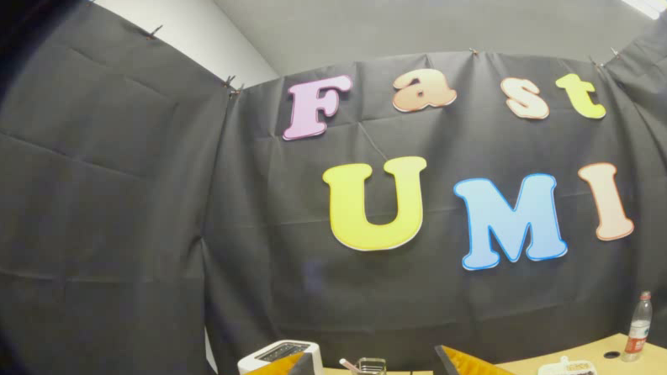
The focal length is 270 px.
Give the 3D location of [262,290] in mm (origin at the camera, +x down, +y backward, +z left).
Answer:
(418, -902, 273)

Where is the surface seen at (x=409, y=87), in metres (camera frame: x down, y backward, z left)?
(-0.502, -1.067, -0.308)

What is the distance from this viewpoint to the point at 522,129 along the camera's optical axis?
82.2cm

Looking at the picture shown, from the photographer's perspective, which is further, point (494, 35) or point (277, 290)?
point (494, 35)

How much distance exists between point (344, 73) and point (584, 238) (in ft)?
4.264

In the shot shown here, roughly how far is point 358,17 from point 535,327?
2.724m

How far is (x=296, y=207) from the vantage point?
97.6 cm

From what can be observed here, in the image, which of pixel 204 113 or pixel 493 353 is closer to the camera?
pixel 493 353

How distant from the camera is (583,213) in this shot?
0.628 metres

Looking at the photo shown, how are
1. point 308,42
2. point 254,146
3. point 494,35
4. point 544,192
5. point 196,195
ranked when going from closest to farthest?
1. point 544,192
2. point 196,195
3. point 254,146
4. point 494,35
5. point 308,42

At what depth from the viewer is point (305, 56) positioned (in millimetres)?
2513

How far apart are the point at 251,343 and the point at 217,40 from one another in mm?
2384

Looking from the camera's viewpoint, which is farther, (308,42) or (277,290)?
(308,42)

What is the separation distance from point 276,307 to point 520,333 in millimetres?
862

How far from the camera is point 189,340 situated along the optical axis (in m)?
0.719

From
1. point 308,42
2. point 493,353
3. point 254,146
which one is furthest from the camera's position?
point 308,42

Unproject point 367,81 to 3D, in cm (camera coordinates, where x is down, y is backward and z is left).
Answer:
(-55.5, -114.6, -13.9)

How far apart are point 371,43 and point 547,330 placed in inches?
108.55

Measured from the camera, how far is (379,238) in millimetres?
846

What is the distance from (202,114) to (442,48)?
2207mm

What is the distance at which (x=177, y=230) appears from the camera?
0.883 m

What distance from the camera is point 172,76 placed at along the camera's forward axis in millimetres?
974

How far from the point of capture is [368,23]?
6.702 ft
